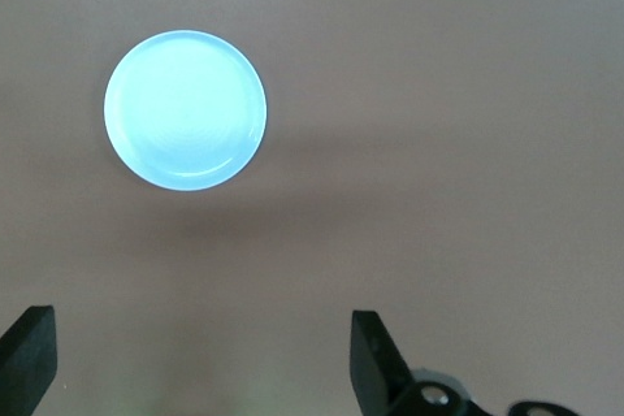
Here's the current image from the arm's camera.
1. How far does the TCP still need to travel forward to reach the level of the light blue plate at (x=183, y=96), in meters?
Approximately 0.435 meters.
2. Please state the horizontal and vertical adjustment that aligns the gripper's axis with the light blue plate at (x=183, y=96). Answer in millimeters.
52 millimeters to the left, then 59 millimeters up.
